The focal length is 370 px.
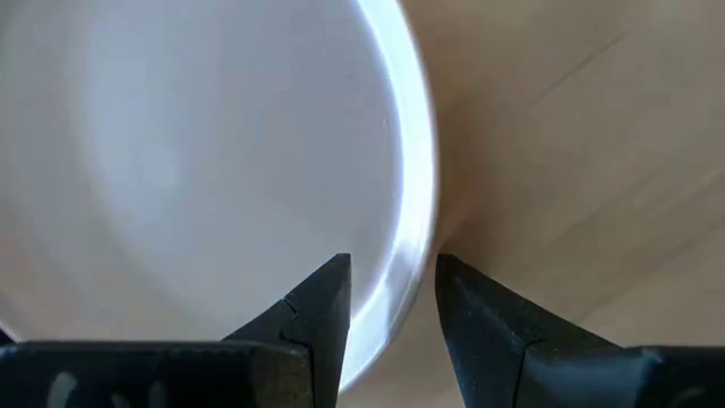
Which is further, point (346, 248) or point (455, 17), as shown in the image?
point (346, 248)

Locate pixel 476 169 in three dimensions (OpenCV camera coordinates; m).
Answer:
(0.030, -0.010, 0.098)

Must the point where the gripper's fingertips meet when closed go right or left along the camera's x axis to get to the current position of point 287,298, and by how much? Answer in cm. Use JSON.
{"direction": "left", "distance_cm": 2.6}

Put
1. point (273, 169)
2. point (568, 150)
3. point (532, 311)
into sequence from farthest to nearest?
point (273, 169) > point (568, 150) > point (532, 311)

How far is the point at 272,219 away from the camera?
118mm

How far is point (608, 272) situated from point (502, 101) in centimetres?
5.5

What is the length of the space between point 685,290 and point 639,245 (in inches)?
0.69

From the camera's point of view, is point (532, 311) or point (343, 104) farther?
point (343, 104)

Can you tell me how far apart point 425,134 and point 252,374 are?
0.073m

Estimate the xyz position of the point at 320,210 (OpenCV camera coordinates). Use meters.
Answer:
(-0.014, 0.001, 0.112)

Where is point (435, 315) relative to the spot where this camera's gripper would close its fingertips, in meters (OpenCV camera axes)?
(0.012, 0.015, 0.006)

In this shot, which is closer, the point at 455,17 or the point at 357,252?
the point at 455,17

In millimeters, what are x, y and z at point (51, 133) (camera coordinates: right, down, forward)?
(-112, -26, 129)

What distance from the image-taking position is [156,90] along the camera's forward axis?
0.115m

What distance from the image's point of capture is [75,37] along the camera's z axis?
11.6 centimetres

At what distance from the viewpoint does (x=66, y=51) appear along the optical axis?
11.8cm

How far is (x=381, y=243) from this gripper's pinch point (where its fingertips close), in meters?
0.010

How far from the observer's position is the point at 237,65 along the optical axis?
4.16 inches

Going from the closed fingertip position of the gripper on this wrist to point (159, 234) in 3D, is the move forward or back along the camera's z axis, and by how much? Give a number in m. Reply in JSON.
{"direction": "forward", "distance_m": 0.022}

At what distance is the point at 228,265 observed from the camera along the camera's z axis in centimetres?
12.7

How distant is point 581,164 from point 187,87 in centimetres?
11.4

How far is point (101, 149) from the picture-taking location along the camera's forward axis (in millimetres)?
127

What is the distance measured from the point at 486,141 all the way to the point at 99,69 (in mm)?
123

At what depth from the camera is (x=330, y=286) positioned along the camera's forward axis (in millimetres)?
82

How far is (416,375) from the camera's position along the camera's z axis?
12.4cm

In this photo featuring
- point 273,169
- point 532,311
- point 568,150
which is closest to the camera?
point 532,311

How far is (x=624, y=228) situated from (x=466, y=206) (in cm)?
4.0
